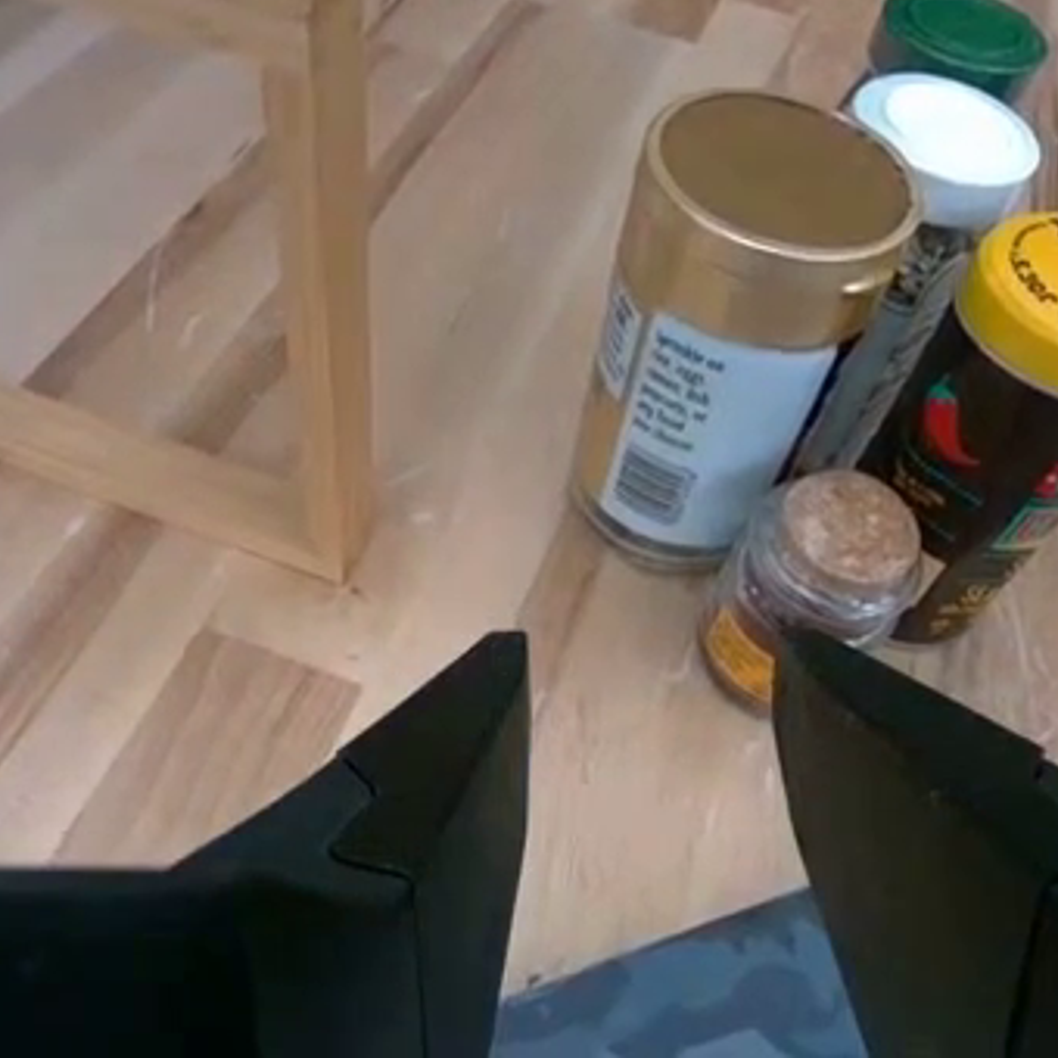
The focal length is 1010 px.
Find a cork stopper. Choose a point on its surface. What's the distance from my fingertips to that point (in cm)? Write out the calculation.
Where the fingertips would meet: at (633, 684), depth: about 11.0 cm
Cork stopper: at (847, 518), depth: about 23.1 cm
Ahead = object depth - fingertip depth = 23.1 - 11.0 = 12.1 cm
Right of the fingertips: about 6.1 cm
Down from the fingertips: about -1.7 cm
Total distance = sqrt(ahead^2 + right^2 + down^2) = sqrt(12.1^2 + 6.1^2 + (-1.7)^2) = 13.7 cm
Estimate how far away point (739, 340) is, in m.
0.215
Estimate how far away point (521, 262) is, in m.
0.380
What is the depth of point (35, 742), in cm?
24.0
